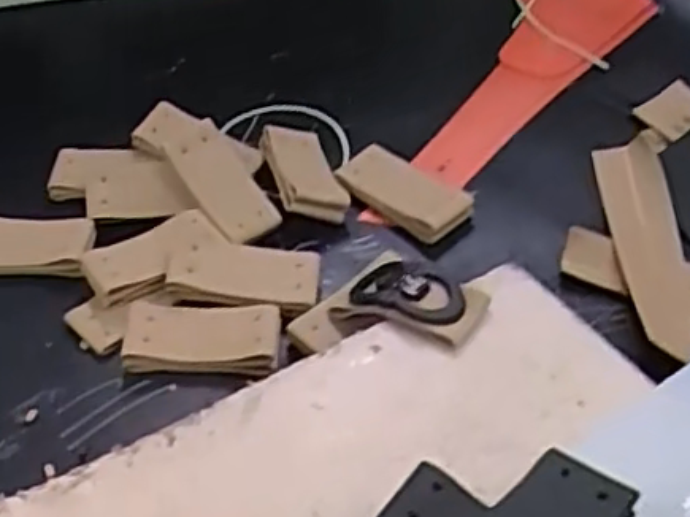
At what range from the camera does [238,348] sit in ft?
1.215

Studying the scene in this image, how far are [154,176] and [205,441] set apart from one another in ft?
0.531

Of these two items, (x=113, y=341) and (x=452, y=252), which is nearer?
(x=113, y=341)

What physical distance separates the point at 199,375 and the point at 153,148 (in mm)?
134

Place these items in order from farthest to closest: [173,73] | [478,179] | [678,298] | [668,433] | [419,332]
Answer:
[173,73], [478,179], [678,298], [419,332], [668,433]

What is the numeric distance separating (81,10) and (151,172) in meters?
0.235

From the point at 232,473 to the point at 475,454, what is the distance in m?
0.083

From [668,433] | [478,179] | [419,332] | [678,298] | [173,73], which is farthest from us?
[173,73]

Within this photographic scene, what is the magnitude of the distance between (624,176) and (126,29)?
0.350m

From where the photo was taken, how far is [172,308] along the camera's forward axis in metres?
0.387

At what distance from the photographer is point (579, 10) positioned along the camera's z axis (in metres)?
0.574

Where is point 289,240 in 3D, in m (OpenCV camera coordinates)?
(-0.026, -0.008, 0.421)

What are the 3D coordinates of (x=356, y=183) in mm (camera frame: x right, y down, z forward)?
(5, -36, 450)

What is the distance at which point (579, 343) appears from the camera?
1.168ft

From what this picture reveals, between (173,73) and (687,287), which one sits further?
(173,73)

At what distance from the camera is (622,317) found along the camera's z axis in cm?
38.8

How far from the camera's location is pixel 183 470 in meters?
0.314

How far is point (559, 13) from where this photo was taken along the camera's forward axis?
57.6 cm

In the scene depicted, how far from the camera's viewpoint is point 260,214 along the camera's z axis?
1.377 feet

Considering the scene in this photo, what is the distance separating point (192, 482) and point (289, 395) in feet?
0.157

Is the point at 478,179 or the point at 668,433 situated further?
the point at 478,179

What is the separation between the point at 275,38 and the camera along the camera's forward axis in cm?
63.9

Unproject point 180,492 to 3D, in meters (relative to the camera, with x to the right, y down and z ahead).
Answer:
(-0.055, 0.078, 0.308)
